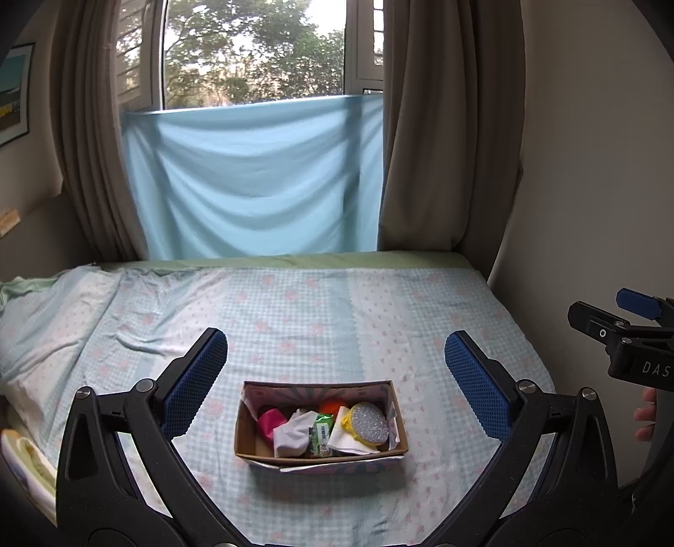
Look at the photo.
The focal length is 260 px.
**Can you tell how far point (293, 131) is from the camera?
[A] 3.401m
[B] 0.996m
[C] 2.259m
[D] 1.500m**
B

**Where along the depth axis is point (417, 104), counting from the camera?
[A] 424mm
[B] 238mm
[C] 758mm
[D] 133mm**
C

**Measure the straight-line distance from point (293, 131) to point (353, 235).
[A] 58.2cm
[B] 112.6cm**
A

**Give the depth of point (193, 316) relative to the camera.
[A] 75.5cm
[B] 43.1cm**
A

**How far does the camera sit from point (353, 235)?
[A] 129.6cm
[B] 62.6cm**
A

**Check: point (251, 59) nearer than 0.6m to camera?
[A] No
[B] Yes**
A

